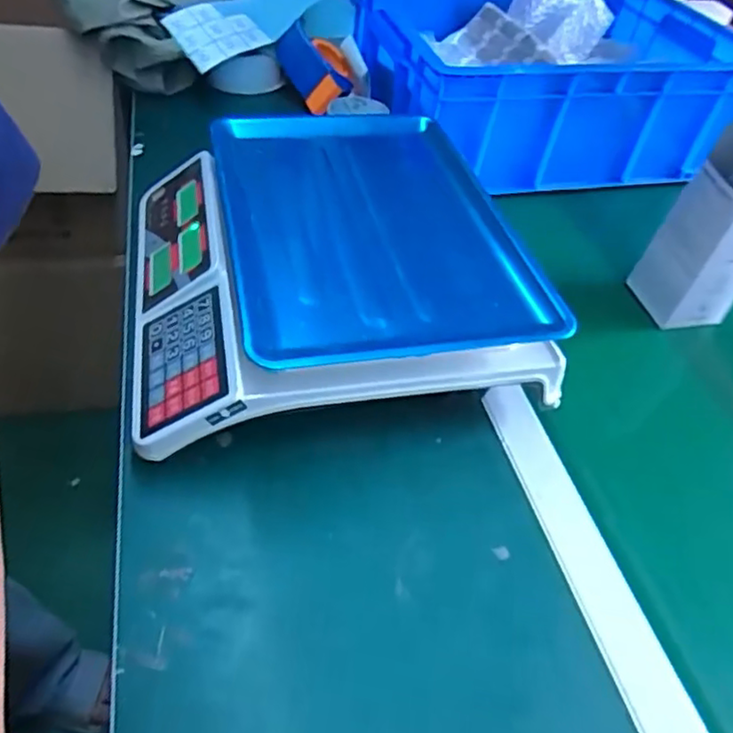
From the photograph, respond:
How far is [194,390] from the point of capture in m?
0.463

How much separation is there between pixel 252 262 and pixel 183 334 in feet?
0.260

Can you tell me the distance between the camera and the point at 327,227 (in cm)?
55.3

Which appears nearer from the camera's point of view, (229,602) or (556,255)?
(229,602)

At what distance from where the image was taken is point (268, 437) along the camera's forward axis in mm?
519

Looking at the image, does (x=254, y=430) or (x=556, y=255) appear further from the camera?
(x=556, y=255)

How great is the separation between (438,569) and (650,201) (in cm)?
60.0

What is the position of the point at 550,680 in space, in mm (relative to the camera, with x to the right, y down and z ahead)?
(111, 188, 423)

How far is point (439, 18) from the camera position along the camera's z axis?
0.984m

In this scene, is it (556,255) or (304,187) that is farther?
(556,255)

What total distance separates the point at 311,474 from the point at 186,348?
13.7 cm

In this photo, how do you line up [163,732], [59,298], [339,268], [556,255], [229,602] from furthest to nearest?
1. [59,298]
2. [556,255]
3. [339,268]
4. [229,602]
5. [163,732]

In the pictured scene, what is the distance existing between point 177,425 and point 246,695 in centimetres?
17.1

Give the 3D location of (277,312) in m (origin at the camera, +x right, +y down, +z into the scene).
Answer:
(-0.065, -0.041, 0.465)

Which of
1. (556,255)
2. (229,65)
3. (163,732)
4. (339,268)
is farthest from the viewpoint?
(229,65)

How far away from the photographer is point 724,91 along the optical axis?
2.543 ft

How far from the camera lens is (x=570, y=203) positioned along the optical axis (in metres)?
0.796

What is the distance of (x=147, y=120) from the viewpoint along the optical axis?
0.899 meters

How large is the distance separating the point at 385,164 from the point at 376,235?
104mm

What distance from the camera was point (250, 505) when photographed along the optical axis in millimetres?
481

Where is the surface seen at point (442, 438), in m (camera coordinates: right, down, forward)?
(0.061, 0.056, 0.537)

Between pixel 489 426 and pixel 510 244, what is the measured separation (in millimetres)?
154

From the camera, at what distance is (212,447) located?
19.71 inches
